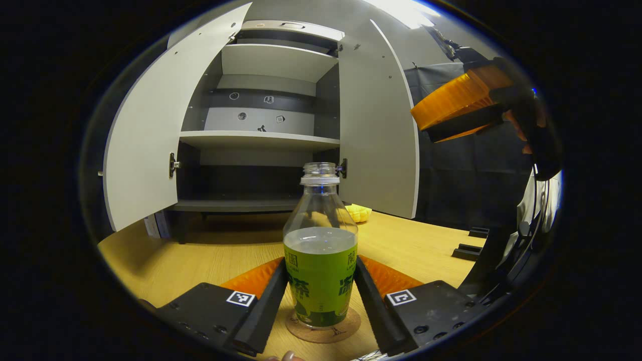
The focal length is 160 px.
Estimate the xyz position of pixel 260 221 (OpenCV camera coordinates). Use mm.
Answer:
(-238, 176, 580)

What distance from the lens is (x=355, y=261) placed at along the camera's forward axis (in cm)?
11.5

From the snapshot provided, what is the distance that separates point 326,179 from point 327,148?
43.3cm

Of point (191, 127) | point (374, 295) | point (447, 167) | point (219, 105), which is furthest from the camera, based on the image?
point (447, 167)

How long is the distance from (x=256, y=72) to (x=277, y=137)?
21.05 inches

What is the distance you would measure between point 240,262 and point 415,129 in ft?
1.586

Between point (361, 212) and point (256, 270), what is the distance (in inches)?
21.04

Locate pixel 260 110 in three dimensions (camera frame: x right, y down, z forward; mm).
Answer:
(-268, -362, 608)

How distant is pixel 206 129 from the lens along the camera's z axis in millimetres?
520

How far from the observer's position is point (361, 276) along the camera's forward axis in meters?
0.102

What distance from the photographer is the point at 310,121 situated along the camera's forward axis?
70.7 centimetres

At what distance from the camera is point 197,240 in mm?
339

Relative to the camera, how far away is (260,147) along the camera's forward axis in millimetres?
522

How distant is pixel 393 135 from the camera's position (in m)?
0.294

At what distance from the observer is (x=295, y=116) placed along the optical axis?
676mm

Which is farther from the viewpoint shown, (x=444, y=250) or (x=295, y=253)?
(x=444, y=250)

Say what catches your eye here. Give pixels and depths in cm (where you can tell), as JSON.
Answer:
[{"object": "wooden tabletop", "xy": [200, 255], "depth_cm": 27.4}, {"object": "cabinet", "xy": [261, 135], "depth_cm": 36.7}, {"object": "round coaster", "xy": [323, 329]}, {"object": "bottle", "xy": [321, 251], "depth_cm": 9.7}]

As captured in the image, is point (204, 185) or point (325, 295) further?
point (204, 185)
